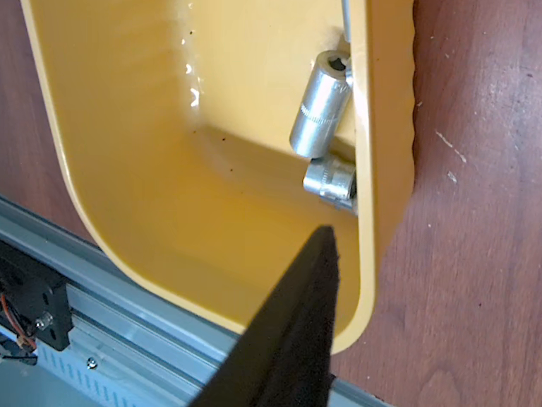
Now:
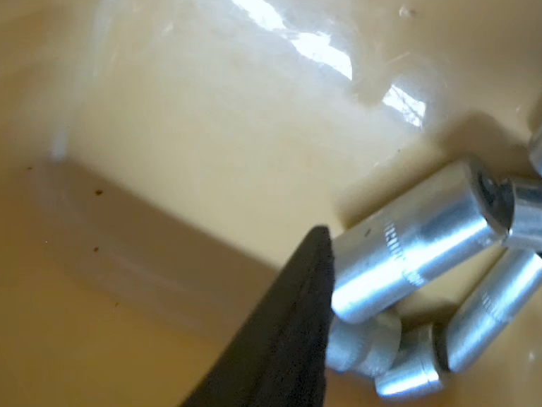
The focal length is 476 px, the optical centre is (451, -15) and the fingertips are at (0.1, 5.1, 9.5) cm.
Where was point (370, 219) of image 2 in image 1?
[303, 102]
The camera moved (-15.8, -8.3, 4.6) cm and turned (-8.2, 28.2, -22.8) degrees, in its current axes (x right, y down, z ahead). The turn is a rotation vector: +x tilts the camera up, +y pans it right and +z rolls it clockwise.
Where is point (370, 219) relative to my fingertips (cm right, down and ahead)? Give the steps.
Match in image 1: (303, 102)
Lens distortion: small
Corrected for the turn = (303, 102) rotated by (8.2, -28.2, 22.8) degrees = (-57, -85)
Shift in x = -57 - 370 = -427 px
Pixels from centre = -57 - 451 = -508 px
Depth = (focal length * move right - pixels from centre * move ahead) / shift = (476 * (-15.8) - (-508) * 4.6) / (-427) = (-7520.8 - (-2336.8)) / (-427) = -5184 / (-427) = 12.1 cm
Right of the camera ~ -2.0 cm
Down from the camera ~ 5.6 cm
Offset = (right, down, depth) - fingertips = (-2.0, 5.6, 12.1) - (0.1, 5.1, 9.5) = (-2.1, 0.5, 2.6) cm
Would closing now pinch that exact spot? no
